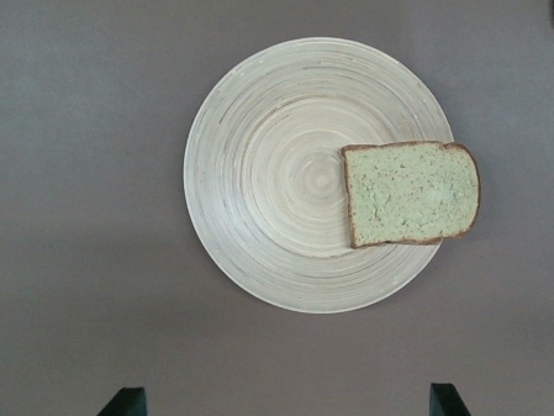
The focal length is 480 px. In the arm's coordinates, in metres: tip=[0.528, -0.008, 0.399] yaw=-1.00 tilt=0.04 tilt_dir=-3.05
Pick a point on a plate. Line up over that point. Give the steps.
Plate: at (263, 178)
Spot straight below the gripper: (318, 226)
Error right in the image ≈ -0.062 m
Error up in the image ≈ 0.057 m
Image right, in the arm's axes = (cos(yaw), sin(yaw)) = (cos(-1.00), sin(-1.00)) = (0.540, -0.841)
Image up, in the arm's axes = (-sin(yaw), cos(yaw)) = (0.841, 0.540)
Move = error right × image right + error up × image up = -0.062 × (0.540, -0.841) + 0.057 × (0.841, 0.540) = (0.014, 0.083) m
Goal = tip + move = (0.528, -0.008) + (0.014, 0.083) = (0.542, 0.075) m
Length of the move = √(0.014² + 0.083²) = 0.084 m
Lined up before the move (within 0.02 m)? 0.084 ≥ 0.02, so no
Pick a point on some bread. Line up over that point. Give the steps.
Bread: at (411, 190)
Spot straight below the gripper: (318, 226)
Error right in the image ≈ 0.102 m
Error up in the image ≈ 0.042 m
Image right, in the arm's axes = (cos(yaw), sin(yaw)) = (cos(-1.00), sin(-1.00)) = (0.540, -0.841)
Image up, in the arm's axes = (-sin(yaw), cos(yaw)) = (0.841, 0.540)
Move = error right × image right + error up × image up = 0.102 × (0.540, -0.841) + 0.042 × (0.841, 0.540) = (0.090, -0.063) m
Goal = tip + move = (0.528, -0.008) + (0.090, -0.063) = (0.618, -0.071) m
Length of the move = √(0.090² + (-0.063)²) = 0.110 m
Lined up before the move (within 0.02 m)? 0.110 ≥ 0.02, so no
